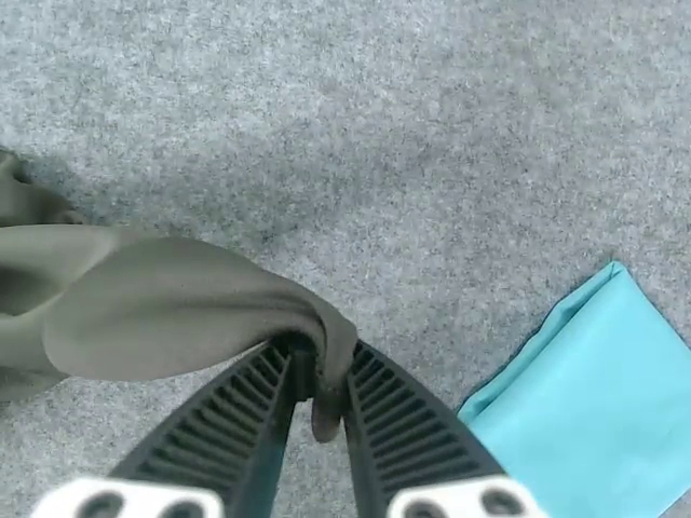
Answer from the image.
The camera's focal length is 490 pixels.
<question>Camera distance of pixel (499,422)?</question>
<answer>That's 28.2 cm.</answer>
<question>Compare pixel (327,372) with pixel (412,202): which one is closer to the camera?</question>
<answer>It's pixel (327,372).</answer>
<question>What's the depth of pixel (307,372) in this frame?</question>
<answer>Roughly 12.3 cm from the viewpoint.</answer>
<question>For this image, determine the depth of the folded turquoise shirt near (582,379).</question>
<answer>Approximately 28.8 cm.</answer>
